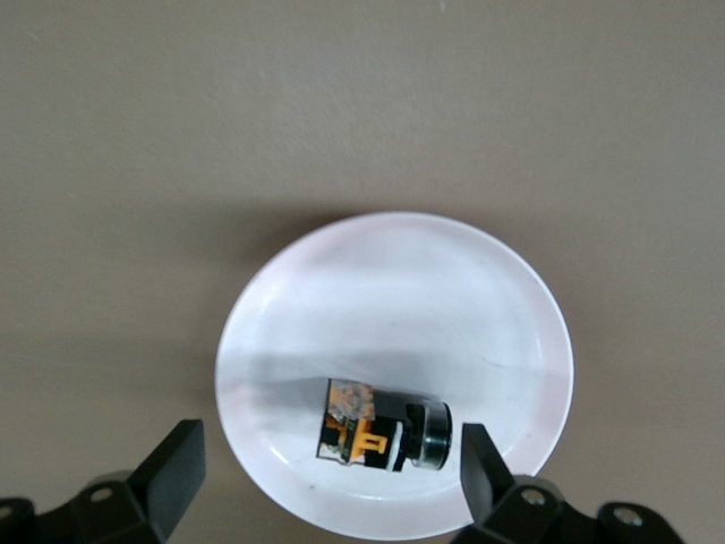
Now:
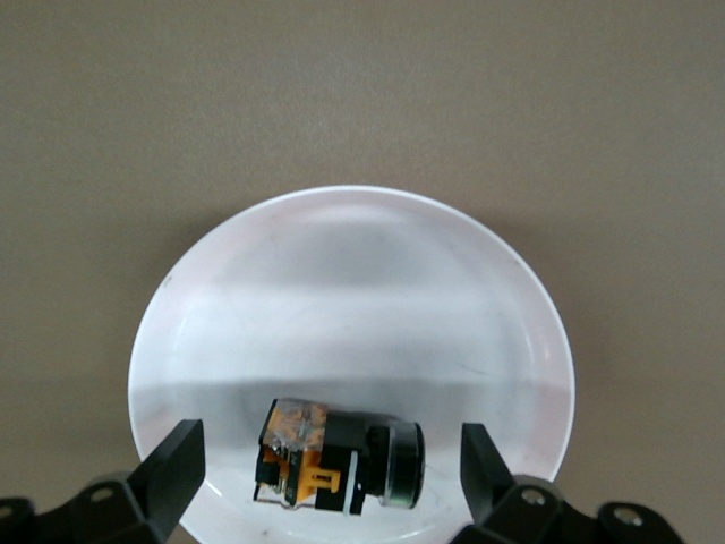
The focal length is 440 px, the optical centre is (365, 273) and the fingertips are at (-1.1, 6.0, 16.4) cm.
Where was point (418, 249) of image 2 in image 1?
[454, 263]
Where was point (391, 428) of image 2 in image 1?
[425, 406]
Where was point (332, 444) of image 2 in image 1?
[381, 416]
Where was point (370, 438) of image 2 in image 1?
[409, 413]
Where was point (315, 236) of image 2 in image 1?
[372, 248]
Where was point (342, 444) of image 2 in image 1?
[389, 416]
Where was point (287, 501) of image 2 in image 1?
[343, 459]
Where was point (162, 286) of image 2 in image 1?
[253, 284]
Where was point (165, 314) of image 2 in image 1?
[250, 306]
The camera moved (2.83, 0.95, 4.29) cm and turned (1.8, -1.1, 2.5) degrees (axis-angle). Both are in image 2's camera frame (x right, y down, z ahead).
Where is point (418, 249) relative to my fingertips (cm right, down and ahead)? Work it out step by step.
Same point in image 1: (454, 263)
Lens distortion: small
Without the rotation = (454, 263) rotated by (-1.8, 1.1, -2.5) degrees = (463, 273)
Parallax in x = 463 − 418 = 45 px
Pixels from centre = 463 − 365 = 98 px
Depth = (focal length × move right − pixels from centre × move ahead) / parallax = (440 × 2.83 − 98 × 4.29) / 45 = (1245.2 − 420.42) / 45 = 824.78 / 45 = 18.3 cm
Right of the camera = (x − centre x) × depth / focal length = (418 − 365) × 18.3 / 440 = 2.2 cm
Down from the camera = (y − centre y) × depth / focal length = (249 − 273) × 18.3 / 440 = -1.0 cm
From the fingertips = (right, down, depth) − fingertips = (2.2, -1.0, 18.3) − (-1.1, 6.0, 16.4) = (3.3, -7.0, 1.9) cm
Would the fingertips close on that exact spot? no
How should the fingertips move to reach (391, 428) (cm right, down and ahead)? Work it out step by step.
Same point in image 1: (425, 406)
Lens distortion: small
Without the rotation = (425, 406) rotated by (-1.8, 1.1, -2.5) degrees = (440, 419)
Parallax in x = 440 − 391 = 49 px
Pixels from centre = 440 − 365 = 75 px
Depth = (focal length × move right − pixels from centre × move ahead) / parallax = (440 × 2.83 − 75 × 4.29) / 49 = (1245.2 − 321.75) / 49 = 923.45 / 49 = 18.8 cm
Right of the camera = (x − centre x) × depth / focal length = (391 − 365) × 18.8 / 440 = 1.1 cm
Down from the camera = (y − centre y) × depth / focal length = (428 − 273) × 18.8 / 440 = 6.6 cm
From the fingertips = (right, down, depth) − fingertips = (1.1, 6.6, 18.8) − (-1.1, 6.0, 16.4) = (2.2, 0.6, 2.4) cm
Would the fingertips close on that exact spot? no
